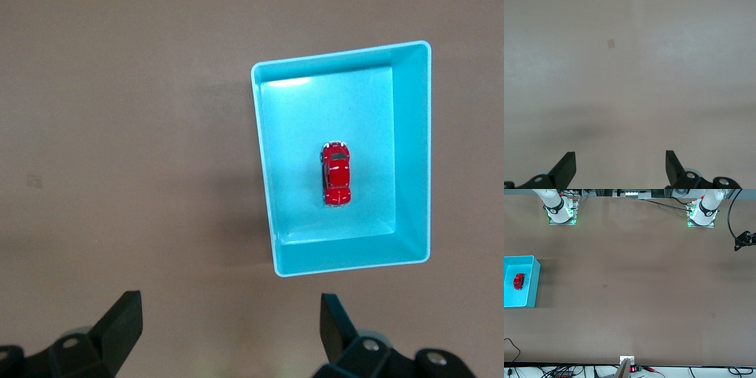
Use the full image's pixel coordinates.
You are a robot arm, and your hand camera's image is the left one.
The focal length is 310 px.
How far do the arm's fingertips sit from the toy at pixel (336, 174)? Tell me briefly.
The gap is 15.0 in.
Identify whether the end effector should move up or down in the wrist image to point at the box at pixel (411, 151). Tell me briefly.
Nudge it up.
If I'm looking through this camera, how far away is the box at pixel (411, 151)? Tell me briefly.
18.5 in from the camera.
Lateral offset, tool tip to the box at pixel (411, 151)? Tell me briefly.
It comes to 10.1 in to the right.
